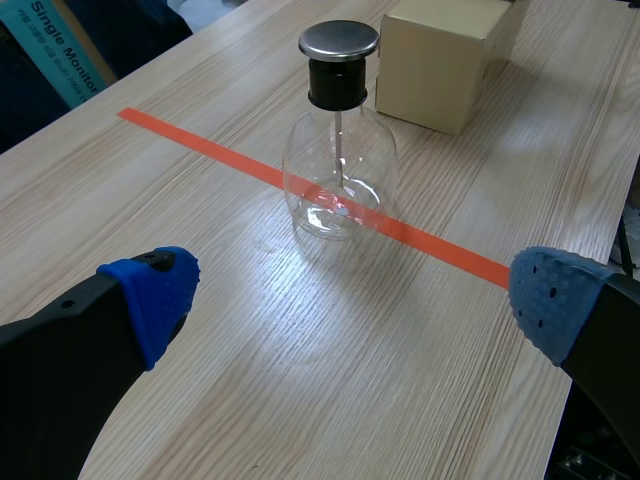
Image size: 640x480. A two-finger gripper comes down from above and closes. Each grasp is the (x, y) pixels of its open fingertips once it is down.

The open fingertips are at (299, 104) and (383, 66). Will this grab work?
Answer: Yes

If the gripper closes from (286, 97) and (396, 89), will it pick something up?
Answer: Yes

